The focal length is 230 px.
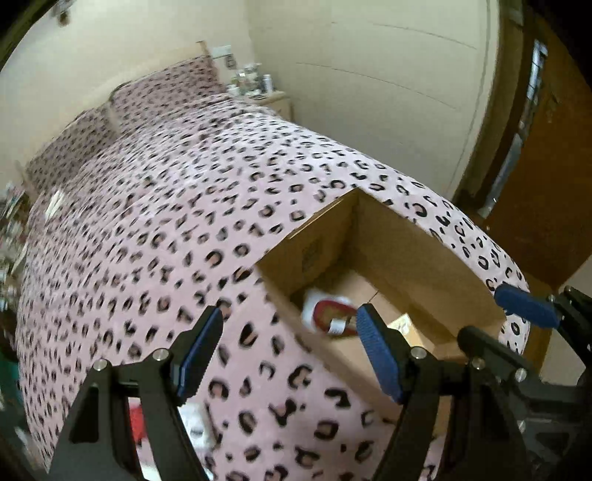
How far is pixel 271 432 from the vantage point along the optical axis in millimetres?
239

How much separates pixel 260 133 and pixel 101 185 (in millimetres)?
698

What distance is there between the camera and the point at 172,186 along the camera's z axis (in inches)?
22.99

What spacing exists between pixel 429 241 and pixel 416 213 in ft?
0.831

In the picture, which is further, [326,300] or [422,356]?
[326,300]

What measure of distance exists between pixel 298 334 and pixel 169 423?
0.282 metres

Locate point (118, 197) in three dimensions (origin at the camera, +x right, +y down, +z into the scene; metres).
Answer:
(-0.575, -0.169, 0.595)

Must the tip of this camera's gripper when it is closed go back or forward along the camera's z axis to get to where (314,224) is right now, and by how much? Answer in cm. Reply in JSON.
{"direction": "forward", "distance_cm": 8.6}

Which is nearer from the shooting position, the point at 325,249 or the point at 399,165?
the point at 325,249

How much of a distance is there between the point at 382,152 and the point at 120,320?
4.342ft

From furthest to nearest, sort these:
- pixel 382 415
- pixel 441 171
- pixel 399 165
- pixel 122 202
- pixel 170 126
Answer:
1. pixel 399 165
2. pixel 170 126
3. pixel 441 171
4. pixel 122 202
5. pixel 382 415

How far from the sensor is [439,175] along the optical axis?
0.872m

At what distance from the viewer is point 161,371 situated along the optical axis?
64mm

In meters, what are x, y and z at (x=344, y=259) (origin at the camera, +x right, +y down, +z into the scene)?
(0.087, 0.018, 0.355)

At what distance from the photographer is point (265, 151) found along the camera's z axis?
0.627m

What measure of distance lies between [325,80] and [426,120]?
664mm

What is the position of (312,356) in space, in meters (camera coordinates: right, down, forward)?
(0.033, 0.156, 0.300)

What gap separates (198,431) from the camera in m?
0.213

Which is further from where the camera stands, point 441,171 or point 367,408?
point 441,171

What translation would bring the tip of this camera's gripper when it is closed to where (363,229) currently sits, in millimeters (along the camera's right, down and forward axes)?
(93, -57, 144)

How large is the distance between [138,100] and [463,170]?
1816 mm

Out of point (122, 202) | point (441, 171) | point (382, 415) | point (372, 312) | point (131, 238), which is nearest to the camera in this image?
point (372, 312)

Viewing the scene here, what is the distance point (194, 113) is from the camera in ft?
3.278

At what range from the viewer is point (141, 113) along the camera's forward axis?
1.012 m

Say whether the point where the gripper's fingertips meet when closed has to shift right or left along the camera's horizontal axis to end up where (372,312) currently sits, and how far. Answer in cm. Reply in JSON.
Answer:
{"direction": "right", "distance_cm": 4.1}

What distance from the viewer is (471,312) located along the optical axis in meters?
0.194

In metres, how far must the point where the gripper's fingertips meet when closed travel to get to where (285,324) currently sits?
0.207
